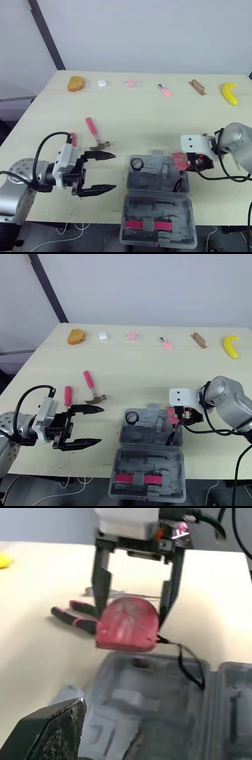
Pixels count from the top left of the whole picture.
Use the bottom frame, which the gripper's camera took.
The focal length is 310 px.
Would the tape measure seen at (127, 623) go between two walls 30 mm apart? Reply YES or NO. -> NO
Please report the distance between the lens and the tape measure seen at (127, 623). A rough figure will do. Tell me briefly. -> The camera is separated from the tape measure seen at (127, 623) by 292 mm.
